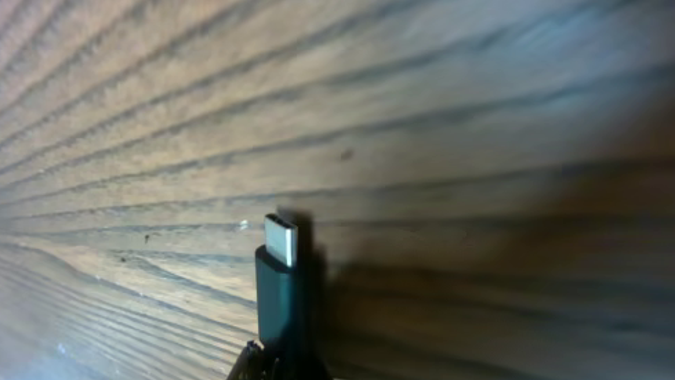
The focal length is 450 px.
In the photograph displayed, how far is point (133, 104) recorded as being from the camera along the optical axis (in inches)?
3.69

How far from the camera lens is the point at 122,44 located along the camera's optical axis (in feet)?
0.286

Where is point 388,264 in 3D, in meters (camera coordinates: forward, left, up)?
(0.077, -0.008, -0.013)

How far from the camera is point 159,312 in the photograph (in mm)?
131

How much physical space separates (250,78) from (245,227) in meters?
0.032

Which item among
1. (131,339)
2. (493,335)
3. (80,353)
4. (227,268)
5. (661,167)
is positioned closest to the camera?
(661,167)

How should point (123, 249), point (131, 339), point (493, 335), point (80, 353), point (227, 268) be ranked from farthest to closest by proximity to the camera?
1. point (80, 353)
2. point (131, 339)
3. point (123, 249)
4. point (227, 268)
5. point (493, 335)

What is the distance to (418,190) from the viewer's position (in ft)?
0.223

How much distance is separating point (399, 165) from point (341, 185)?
0.011 meters

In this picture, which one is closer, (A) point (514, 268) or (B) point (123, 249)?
(A) point (514, 268)

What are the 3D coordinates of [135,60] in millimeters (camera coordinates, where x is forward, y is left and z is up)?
(87, 41, 26)

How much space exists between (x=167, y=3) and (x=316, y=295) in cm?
6.1

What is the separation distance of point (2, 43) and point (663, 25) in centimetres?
13.9

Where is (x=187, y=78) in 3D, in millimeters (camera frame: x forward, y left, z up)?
(82, 28, 21)

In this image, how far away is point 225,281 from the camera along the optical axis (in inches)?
4.11

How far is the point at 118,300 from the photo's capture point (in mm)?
143

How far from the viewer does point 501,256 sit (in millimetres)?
65

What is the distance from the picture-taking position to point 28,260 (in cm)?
17.6

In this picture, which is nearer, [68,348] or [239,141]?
[239,141]

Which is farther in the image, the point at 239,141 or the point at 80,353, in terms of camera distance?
the point at 80,353

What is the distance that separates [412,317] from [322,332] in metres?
0.023

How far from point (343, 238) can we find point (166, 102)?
45 mm

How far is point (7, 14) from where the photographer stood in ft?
0.340
